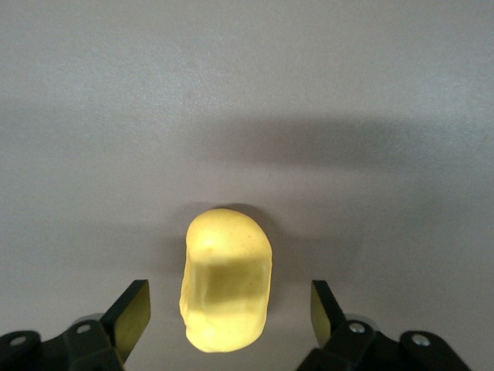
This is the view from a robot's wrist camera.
the potato depth estimate:
159 mm
grip width for the potato:
49 mm
the potato estimated length:
80 mm
